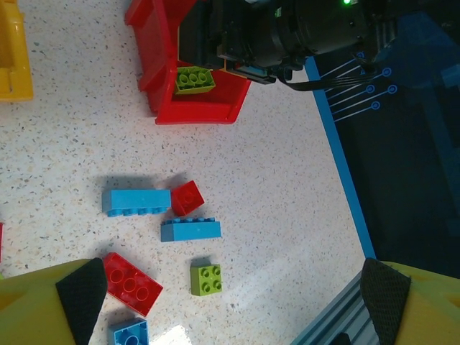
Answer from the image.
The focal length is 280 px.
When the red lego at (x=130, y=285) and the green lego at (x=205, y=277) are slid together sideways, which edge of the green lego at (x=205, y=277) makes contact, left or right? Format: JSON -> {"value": "left"}
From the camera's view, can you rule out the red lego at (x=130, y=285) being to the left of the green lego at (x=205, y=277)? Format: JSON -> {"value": "no"}
